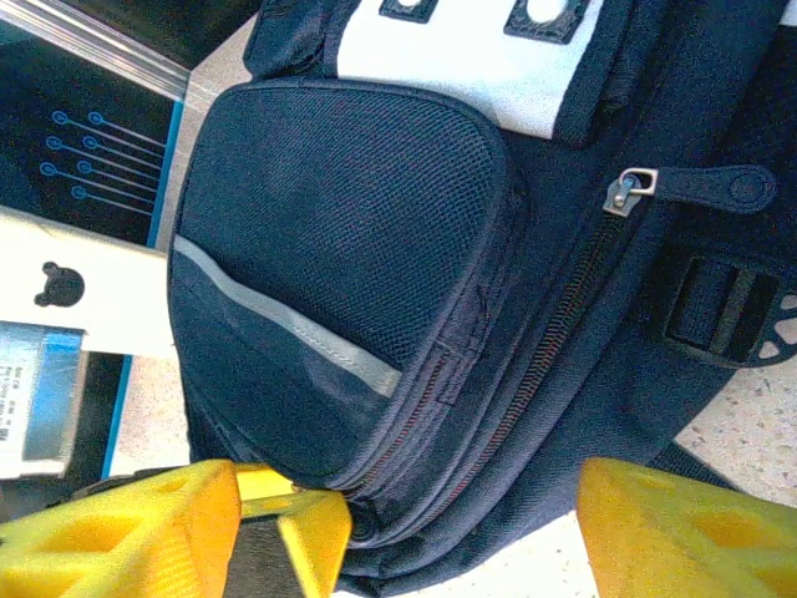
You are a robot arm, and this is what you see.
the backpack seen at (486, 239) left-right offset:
right: 24 mm
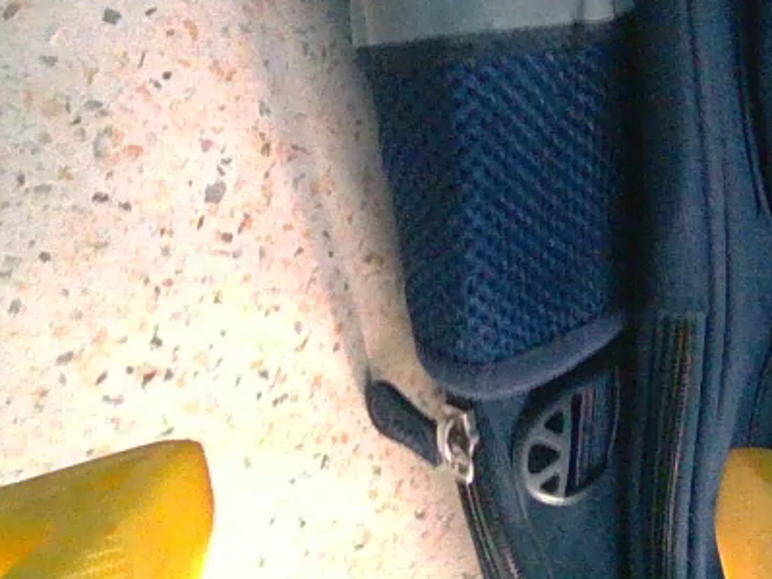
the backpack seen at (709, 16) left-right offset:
right: 45 mm
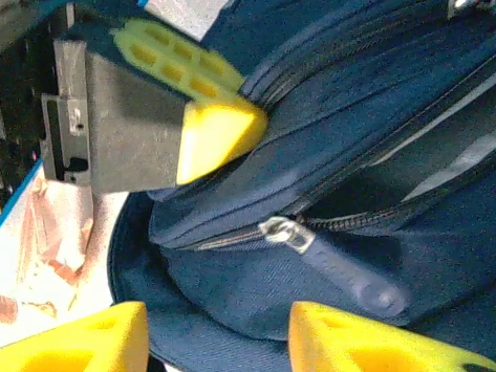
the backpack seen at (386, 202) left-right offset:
right: 51 mm
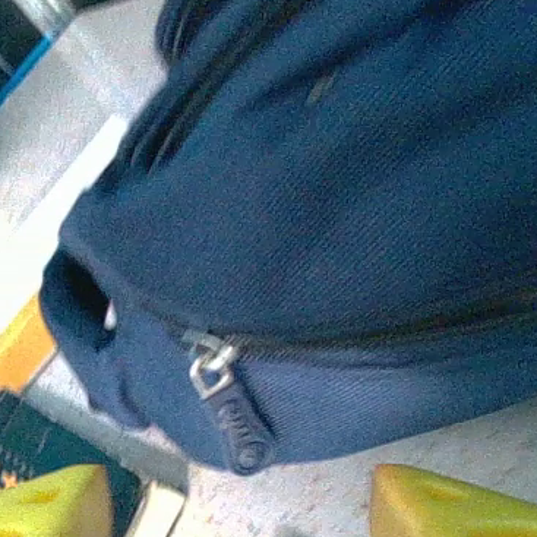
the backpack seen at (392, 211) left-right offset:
right: 27 mm
